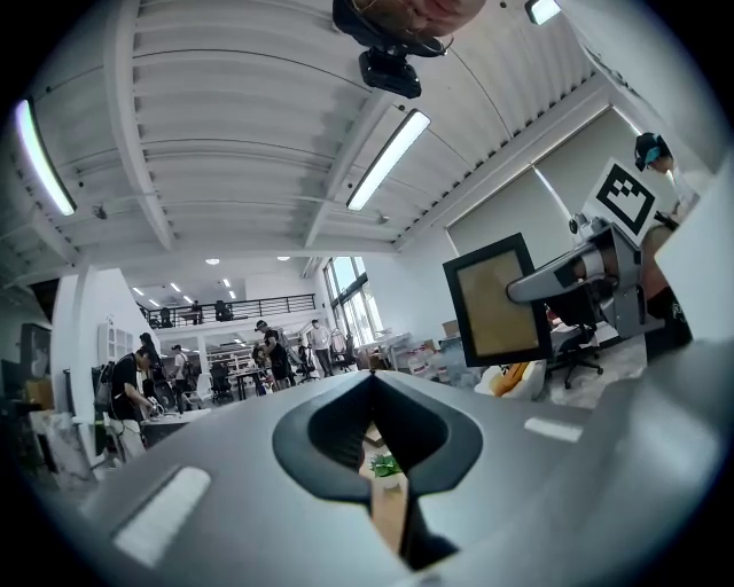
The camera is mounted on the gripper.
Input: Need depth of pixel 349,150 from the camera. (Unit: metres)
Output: Close to 1.244 m.
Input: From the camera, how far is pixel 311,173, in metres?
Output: Close to 1.498 m.
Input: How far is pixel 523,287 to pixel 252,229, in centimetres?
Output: The distance is about 254.8 cm.
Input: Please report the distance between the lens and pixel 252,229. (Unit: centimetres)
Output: I'd estimate 191.8 cm.
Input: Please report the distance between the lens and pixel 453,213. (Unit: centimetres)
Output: 254.7 cm, roughly.
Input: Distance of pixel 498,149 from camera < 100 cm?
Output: no
